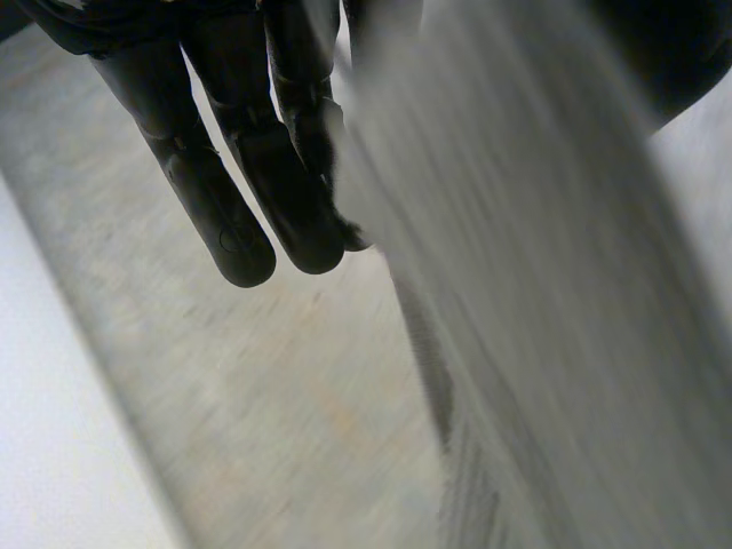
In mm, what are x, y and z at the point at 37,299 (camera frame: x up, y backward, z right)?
(-30, -641, -475)

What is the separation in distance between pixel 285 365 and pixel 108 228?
1.339ft

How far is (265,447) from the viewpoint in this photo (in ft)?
1.742

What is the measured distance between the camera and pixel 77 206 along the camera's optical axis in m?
0.767

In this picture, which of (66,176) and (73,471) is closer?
(73,471)

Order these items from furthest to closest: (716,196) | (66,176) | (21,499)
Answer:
1. (66,176)
2. (716,196)
3. (21,499)

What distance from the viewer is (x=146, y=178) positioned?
2.507ft

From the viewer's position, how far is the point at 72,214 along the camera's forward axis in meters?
0.760

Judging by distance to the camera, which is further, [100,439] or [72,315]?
[72,315]

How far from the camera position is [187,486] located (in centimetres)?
52.7

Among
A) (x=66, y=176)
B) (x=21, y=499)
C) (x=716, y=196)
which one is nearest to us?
(x=21, y=499)

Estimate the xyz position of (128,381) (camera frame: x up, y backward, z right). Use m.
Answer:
(-0.139, -0.602, -0.322)

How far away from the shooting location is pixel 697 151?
596mm

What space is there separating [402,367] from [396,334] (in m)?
0.043

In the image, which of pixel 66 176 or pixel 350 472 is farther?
pixel 66 176

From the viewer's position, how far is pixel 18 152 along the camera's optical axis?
0.860 metres

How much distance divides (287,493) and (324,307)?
0.227m

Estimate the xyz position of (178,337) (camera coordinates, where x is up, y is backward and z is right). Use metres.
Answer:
(-0.082, -0.617, -0.259)

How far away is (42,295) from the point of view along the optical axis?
2.149 feet

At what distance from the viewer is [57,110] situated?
2.939ft

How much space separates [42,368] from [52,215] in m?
0.338

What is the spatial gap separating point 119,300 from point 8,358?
15.3cm

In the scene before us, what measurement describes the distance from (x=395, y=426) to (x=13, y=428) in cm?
42.5
